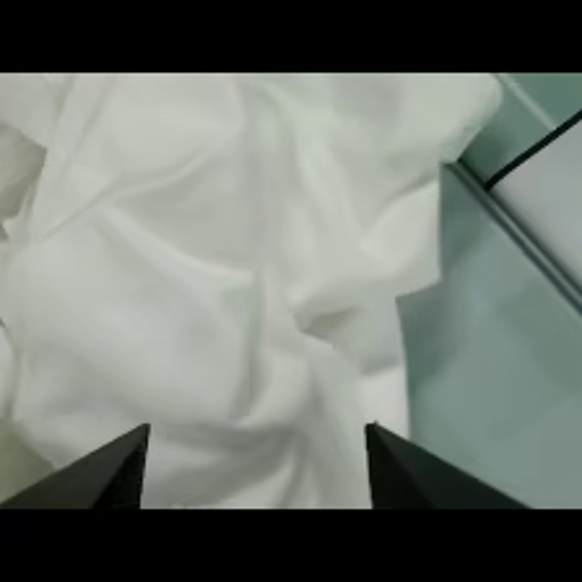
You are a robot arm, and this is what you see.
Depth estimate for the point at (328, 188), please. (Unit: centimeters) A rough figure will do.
27 centimeters.
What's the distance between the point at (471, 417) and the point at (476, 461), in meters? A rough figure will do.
0.02 meters.
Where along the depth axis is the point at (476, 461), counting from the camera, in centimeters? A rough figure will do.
24 centimeters.
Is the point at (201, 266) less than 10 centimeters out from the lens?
No.
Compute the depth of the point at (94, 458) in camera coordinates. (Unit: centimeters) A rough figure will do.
16 centimeters.
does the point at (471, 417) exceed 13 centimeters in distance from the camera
Yes.
